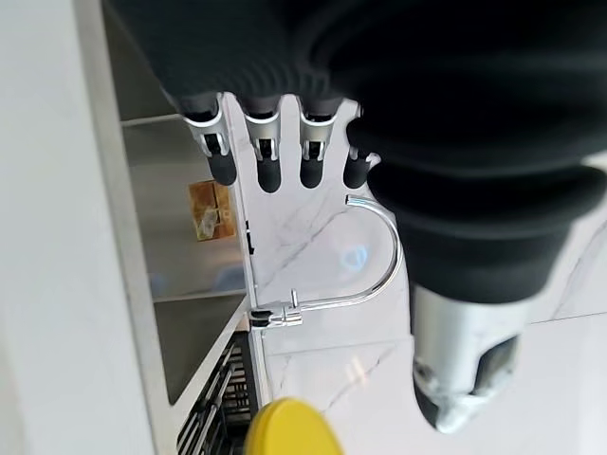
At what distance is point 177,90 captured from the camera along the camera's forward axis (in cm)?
6.8

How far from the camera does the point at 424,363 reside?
0.410 feet

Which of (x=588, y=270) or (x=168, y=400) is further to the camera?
(x=588, y=270)

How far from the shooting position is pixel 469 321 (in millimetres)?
100

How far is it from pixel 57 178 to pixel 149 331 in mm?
108

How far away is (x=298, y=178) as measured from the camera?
0.673 meters

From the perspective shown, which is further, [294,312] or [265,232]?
[265,232]

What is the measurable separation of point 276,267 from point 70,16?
21.89 inches

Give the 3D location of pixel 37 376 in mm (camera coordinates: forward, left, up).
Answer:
(116, 109, -53)

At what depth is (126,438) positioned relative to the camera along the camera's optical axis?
0.534 ft

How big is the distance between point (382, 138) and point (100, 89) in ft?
0.650

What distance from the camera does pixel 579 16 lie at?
0.036m

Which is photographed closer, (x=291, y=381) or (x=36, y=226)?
(x=36, y=226)

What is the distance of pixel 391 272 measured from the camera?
60.1cm

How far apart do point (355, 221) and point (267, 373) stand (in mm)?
418

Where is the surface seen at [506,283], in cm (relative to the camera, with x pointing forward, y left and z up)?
(8.6, -5.8, -1.2)

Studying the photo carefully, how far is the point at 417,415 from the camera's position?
71.9cm
